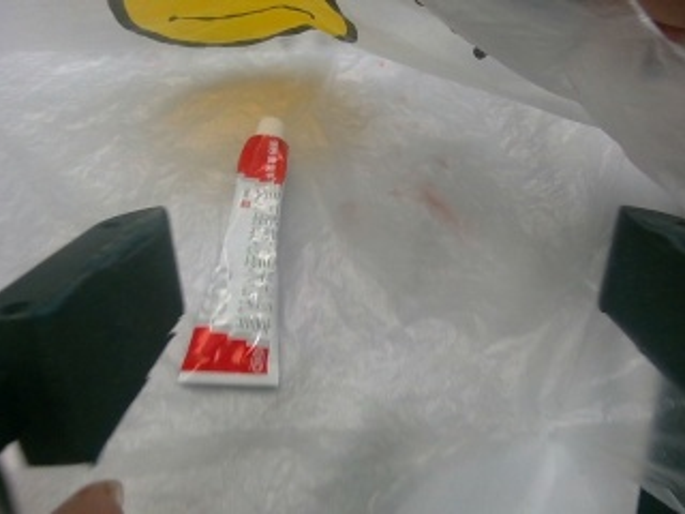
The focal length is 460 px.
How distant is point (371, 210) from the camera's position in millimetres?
220

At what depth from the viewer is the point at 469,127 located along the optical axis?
0.886ft

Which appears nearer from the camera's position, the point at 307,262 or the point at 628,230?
the point at 628,230

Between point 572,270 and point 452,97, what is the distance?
13.6cm

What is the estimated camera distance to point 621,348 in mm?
182

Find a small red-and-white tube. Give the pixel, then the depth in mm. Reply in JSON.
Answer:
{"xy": [240, 258], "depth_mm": 185}

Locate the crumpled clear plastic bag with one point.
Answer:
[469,215]

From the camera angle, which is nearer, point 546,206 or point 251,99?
point 546,206

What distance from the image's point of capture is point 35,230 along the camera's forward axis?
0.631ft

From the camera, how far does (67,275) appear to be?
67mm

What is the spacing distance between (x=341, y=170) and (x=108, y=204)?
4.21 inches

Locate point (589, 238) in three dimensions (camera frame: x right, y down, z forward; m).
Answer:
(0.123, -0.009, 0.223)

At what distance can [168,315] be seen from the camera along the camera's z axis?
3.28 inches

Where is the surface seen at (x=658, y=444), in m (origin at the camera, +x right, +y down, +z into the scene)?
(0.113, 0.067, 0.159)

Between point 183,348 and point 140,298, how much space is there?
98 millimetres

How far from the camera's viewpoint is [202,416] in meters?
0.155

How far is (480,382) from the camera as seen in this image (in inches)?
6.75

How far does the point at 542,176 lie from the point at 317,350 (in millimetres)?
162

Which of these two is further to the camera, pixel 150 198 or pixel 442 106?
pixel 442 106
